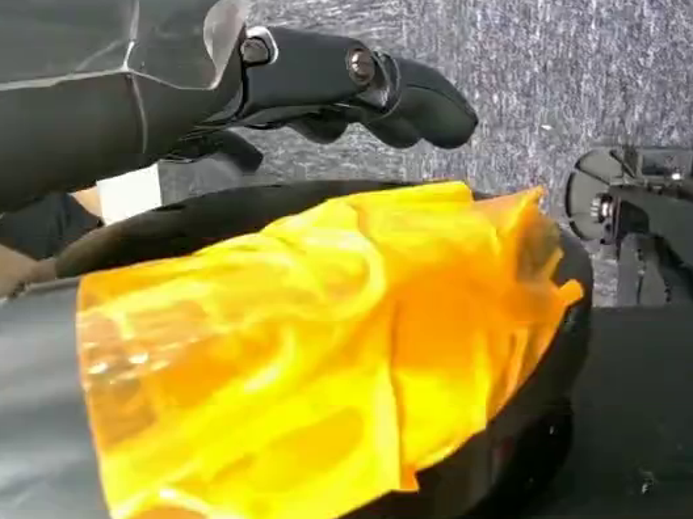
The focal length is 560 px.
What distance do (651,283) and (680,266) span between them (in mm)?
22

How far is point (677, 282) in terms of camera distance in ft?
0.930

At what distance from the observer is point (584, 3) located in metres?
0.646

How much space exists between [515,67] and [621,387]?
2.091 feet

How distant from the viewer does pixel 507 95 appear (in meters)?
0.711

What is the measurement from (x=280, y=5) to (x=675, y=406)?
87.5cm

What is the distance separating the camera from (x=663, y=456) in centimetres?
11.1

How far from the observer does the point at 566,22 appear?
26.02 inches

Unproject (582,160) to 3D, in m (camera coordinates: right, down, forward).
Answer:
(0.269, -0.113, 0.657)

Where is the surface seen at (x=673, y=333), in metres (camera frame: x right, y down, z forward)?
(0.100, 0.023, 0.173)

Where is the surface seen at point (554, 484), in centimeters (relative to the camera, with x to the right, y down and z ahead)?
(3.8, 4.2, 10.3)

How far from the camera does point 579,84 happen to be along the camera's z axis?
0.664 metres

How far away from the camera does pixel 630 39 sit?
24.74 inches

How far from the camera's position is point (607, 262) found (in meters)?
0.667

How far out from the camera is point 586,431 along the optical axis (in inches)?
4.65
